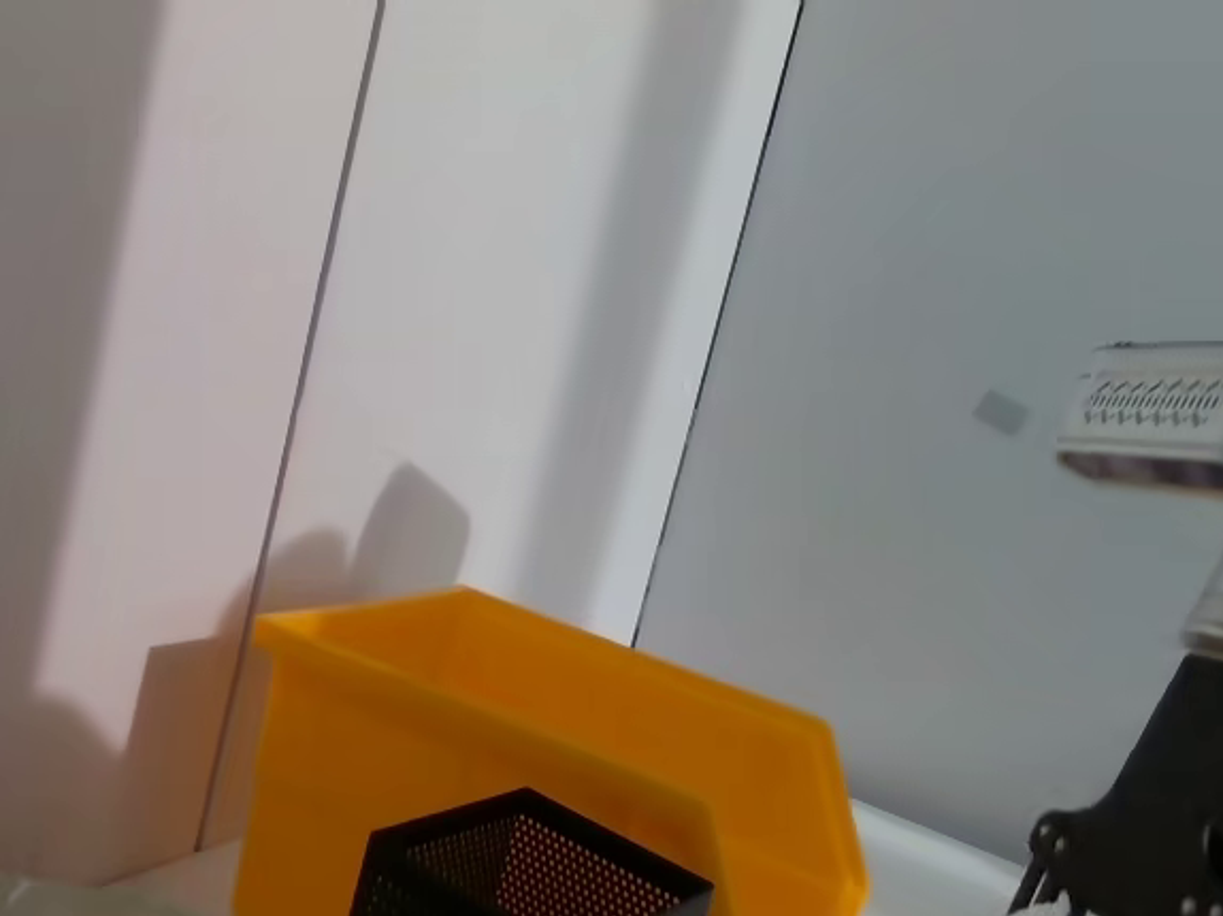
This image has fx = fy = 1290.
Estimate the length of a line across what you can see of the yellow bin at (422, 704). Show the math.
Real size ≈ 23.4 cm
Edge pixels: (261, 757), (859, 849)
Apparent size = √((859 − 261)² + (849 − 757)²) = 605 px
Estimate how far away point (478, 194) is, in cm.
56.2
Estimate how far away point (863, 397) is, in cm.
82.6
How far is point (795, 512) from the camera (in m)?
0.847
